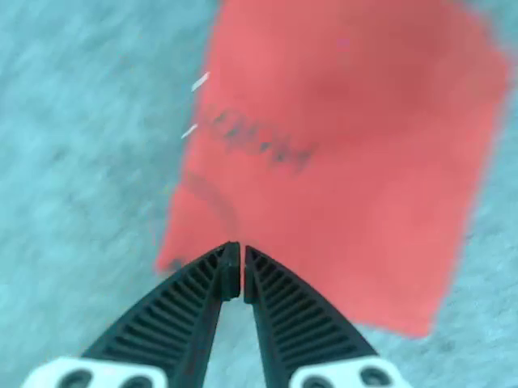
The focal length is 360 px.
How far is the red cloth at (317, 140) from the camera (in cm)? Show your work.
Physical size ≈ 19.3 cm
Edge pixels: (196, 110), (479, 181)
Apparent size = sqrt((479 - 196)^2 + (181 - 110)^2) = 292 px
Depth = focal length * physical size / apparent size = 360 * 19.3 / 292 = 23.8 cm
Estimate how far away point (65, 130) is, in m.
0.217
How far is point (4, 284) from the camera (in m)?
0.239
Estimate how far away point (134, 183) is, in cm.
22.9
